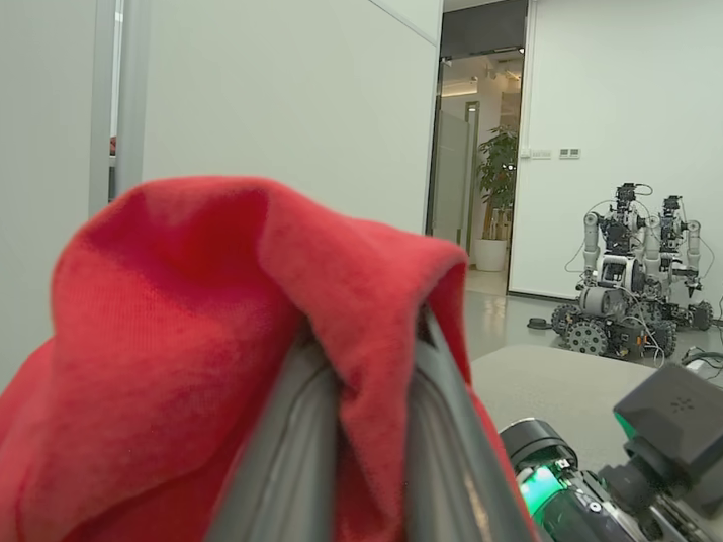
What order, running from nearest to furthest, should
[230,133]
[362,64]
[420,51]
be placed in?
[230,133] → [362,64] → [420,51]

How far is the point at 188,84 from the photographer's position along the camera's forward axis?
83.3 cm

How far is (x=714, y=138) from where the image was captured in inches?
140.91

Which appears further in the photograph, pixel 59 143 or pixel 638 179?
pixel 638 179

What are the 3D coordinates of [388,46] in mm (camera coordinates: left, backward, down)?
(-77, -1313, -605)

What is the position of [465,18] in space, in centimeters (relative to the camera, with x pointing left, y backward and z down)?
(-99.5, -459.2, -238.1)

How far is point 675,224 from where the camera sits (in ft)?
11.147

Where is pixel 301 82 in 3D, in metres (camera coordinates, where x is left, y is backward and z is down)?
(0.126, -1.061, -0.409)

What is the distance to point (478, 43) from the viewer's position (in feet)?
14.936

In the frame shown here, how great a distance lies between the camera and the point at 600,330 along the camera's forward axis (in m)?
2.567

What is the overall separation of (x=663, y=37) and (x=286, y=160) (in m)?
3.915

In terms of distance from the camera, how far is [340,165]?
3.939 ft

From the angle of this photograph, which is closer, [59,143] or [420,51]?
[59,143]

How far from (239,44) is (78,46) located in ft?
1.035

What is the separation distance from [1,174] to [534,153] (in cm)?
426.8

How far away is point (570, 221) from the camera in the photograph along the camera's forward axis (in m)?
4.170

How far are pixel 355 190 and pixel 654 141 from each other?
3.497 metres

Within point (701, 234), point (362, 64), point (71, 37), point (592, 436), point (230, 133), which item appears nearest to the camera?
point (71, 37)

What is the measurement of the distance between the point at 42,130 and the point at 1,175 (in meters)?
0.080

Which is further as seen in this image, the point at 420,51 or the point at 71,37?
the point at 420,51

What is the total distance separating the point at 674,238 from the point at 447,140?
226.3 centimetres

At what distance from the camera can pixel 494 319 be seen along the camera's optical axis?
12.098ft

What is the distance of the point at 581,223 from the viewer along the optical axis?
4115 millimetres
